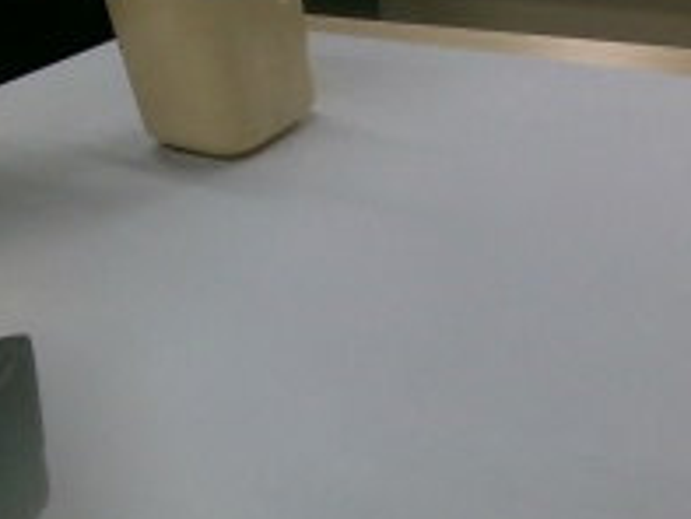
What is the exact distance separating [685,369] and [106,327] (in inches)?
8.30

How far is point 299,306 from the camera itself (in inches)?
11.61

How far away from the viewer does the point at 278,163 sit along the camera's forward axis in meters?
0.411

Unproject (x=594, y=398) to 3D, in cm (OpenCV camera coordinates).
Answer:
(7.6, 4.2, 23.1)

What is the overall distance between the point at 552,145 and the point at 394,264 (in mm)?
122

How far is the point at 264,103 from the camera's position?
1.365 feet

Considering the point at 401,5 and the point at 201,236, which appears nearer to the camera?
the point at 201,236

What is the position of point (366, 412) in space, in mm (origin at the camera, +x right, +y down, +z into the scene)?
(7, 49, 240)

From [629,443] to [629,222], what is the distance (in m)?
0.125

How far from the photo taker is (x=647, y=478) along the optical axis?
0.202 m

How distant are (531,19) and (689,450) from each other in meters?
1.520

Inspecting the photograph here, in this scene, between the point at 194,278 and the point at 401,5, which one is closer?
the point at 194,278

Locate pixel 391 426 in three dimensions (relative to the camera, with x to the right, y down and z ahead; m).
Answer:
(0.014, 0.052, 0.233)

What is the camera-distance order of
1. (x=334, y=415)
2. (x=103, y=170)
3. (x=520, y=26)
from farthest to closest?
(x=520, y=26)
(x=103, y=170)
(x=334, y=415)

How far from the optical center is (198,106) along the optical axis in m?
0.406

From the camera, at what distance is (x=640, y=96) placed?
1.365ft

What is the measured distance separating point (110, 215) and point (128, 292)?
0.260 ft

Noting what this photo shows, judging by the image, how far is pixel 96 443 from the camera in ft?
0.805

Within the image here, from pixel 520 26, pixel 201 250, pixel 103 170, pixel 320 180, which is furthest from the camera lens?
pixel 520 26

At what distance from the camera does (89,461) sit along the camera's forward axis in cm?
23.9

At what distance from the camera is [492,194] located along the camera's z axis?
0.348 meters

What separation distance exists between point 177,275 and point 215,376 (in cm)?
7.6

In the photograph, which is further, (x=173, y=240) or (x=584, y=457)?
(x=173, y=240)
